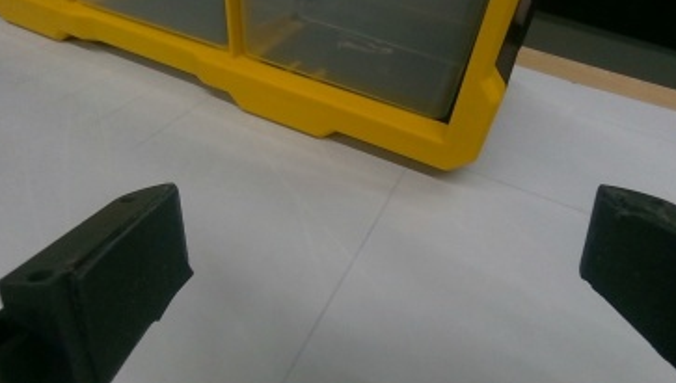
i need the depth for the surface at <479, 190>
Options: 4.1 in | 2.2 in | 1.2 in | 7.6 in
7.6 in

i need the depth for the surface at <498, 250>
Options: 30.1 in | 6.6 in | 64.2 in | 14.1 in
6.6 in

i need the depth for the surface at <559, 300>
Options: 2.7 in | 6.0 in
6.0 in

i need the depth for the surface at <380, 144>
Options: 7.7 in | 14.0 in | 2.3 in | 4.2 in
7.7 in

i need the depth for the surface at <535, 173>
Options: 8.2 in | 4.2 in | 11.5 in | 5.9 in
8.2 in

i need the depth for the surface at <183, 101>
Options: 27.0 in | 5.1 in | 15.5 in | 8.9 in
8.9 in

